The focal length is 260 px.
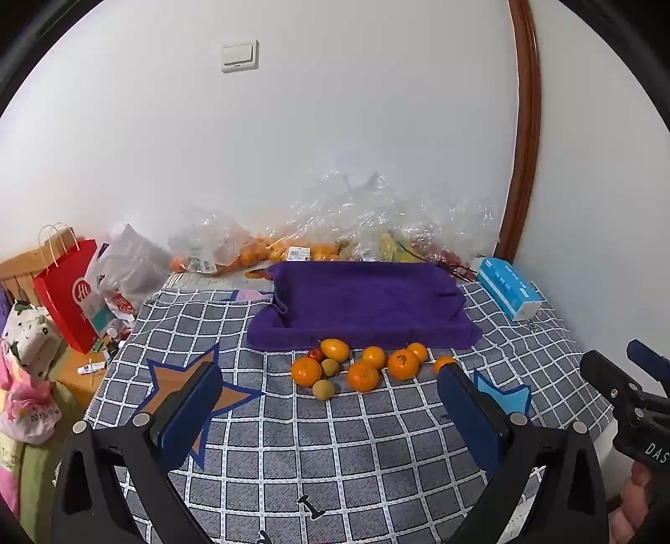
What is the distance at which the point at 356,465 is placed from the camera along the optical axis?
23.3 cm

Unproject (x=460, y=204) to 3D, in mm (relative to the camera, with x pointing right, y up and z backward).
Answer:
(371, 247, -640)

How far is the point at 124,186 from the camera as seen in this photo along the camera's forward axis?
0.505m

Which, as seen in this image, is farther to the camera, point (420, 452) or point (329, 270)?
point (329, 270)

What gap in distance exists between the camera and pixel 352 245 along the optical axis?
58.7 cm

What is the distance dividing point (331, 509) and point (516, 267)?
834 mm

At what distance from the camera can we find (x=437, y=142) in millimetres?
543

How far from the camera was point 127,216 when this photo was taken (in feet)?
1.819

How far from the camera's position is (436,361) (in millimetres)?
341

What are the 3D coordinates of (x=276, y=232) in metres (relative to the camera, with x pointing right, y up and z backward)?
(-0.125, 0.135, -0.582)

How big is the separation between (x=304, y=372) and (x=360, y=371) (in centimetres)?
7.1

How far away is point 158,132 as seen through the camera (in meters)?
0.449

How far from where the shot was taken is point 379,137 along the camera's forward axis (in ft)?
1.750

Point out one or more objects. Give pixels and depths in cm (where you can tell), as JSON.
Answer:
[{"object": "red paper bag", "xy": [69, 293]}, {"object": "blue tissue box", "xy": [508, 288], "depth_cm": 44.4}, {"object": "purple towel", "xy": [359, 307], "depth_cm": 46.6}, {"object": "small red fruit", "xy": [315, 354], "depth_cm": 35.5}]

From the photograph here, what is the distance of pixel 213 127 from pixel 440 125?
560 mm

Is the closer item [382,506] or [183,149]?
[382,506]

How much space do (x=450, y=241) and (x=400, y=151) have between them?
0.853 ft

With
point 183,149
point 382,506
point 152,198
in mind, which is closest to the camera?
point 382,506
